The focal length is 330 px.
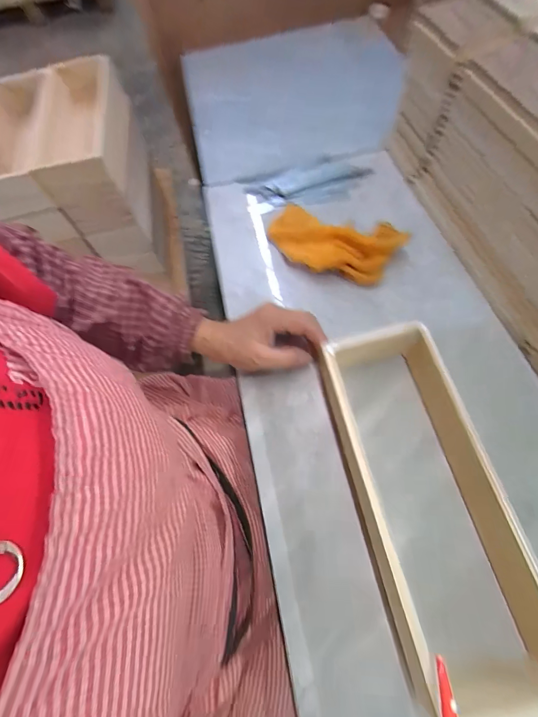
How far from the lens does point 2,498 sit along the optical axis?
0.13m

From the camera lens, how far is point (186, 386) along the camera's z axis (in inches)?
17.26

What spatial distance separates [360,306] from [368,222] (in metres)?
0.14

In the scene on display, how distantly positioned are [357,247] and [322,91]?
0.34 meters

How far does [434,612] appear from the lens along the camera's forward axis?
0.26 m

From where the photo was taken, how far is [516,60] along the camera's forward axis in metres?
0.32

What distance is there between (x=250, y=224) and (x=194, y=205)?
3.806 feet

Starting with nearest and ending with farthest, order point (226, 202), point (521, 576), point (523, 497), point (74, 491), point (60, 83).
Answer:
point (74, 491) < point (521, 576) < point (523, 497) < point (226, 202) < point (60, 83)

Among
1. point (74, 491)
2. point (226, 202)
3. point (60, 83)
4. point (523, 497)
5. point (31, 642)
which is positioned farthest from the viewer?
point (60, 83)

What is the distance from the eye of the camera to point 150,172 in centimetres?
77.5

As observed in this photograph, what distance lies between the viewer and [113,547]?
5.93 inches

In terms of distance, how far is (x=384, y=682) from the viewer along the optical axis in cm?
25.1

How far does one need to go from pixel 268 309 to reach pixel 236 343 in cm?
5.0

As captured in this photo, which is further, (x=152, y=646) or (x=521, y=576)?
(x=521, y=576)

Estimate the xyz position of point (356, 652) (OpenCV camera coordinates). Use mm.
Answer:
(71, 237, 262)

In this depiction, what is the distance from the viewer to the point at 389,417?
32.2cm

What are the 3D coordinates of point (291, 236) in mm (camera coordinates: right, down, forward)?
(31, -165, 440)

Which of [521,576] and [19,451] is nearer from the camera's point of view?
[19,451]

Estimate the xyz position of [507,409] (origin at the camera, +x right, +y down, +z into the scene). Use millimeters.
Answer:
(242, 52, 332)

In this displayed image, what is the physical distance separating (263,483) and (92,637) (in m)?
0.20

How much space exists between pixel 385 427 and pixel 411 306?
16.8cm

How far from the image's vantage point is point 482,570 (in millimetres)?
263
